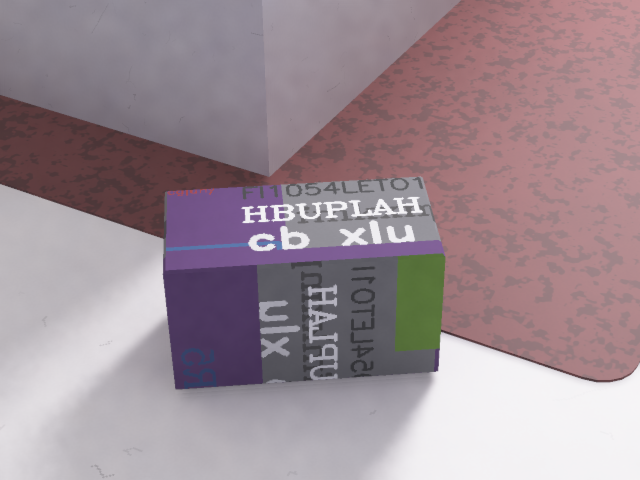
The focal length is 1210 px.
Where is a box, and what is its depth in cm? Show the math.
Location: (302, 282)
Endpoints: (165, 291), (444, 271)
Size in the image = sqrt((444 - 165)^2 + (291 - 271)^2) = 280 px
True size: about 7.9 cm
Distance = focal length * true size / size in the image = 1210 * 7.9 / 280 = 34.1 cm
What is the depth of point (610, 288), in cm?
39.9
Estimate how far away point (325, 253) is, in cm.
34.1
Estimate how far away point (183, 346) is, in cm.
35.1
